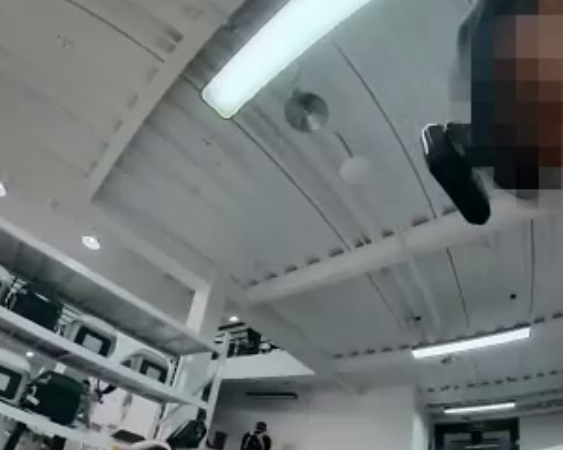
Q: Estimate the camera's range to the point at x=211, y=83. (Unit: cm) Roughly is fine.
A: 138 centimeters
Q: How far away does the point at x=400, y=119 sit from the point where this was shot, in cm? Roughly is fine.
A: 190 centimeters
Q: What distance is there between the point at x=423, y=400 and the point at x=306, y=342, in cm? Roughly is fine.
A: 305 centimeters
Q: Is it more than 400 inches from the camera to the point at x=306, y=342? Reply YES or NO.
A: NO
